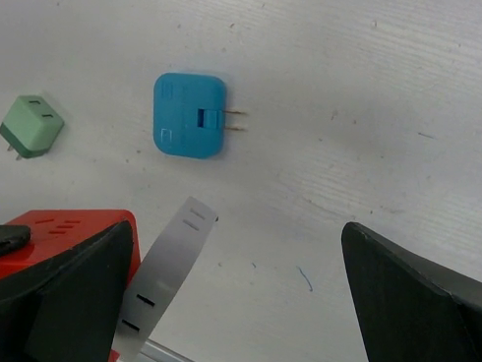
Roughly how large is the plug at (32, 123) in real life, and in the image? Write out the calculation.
Real size ≈ 5.4 cm
Edge pixels: (9, 148), (50, 106)
Apparent size = √((50 - 9)² + (148 - 106)²) = 59 px
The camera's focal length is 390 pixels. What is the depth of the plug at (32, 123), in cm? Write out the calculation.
Distance = focal length · real size / apparent size = 390 · 5.4 / 59 = 35.7 cm
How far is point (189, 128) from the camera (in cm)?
30.2
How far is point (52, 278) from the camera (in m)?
0.091
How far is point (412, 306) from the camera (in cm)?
9.0
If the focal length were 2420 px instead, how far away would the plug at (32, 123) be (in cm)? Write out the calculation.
Distance = focal length · real size / apparent size = 2420 · 5.4 / 59 = 221.5 cm
